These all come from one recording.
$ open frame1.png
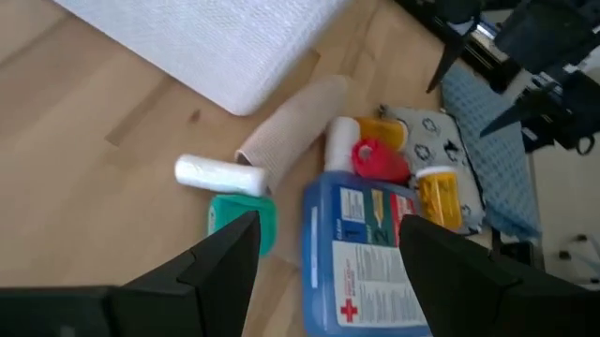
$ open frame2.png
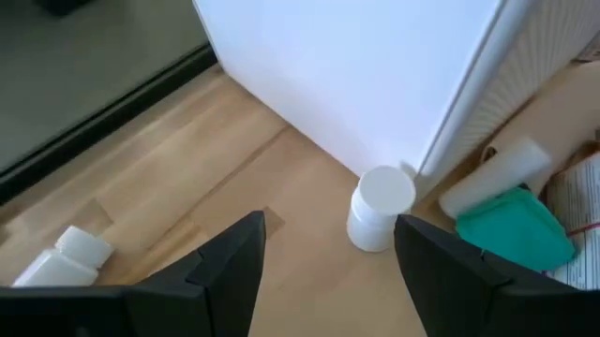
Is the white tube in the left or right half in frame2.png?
Right.
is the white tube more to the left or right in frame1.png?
Left.
